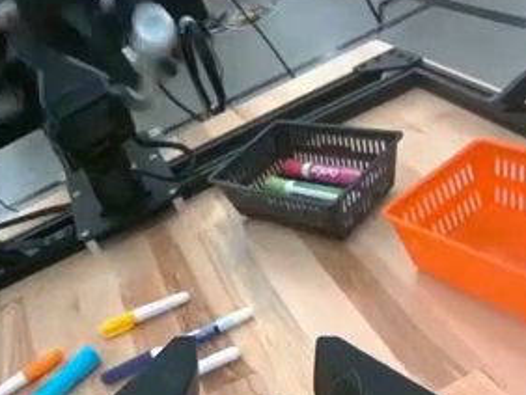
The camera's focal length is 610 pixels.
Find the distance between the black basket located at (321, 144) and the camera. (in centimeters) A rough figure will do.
60 centimeters.

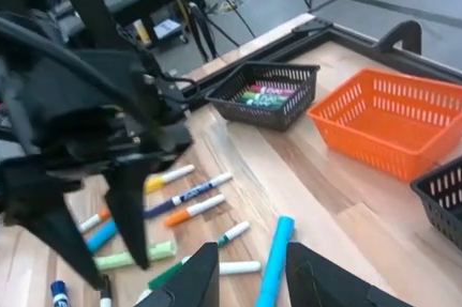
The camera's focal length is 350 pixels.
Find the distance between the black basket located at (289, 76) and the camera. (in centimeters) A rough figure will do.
55 centimeters.

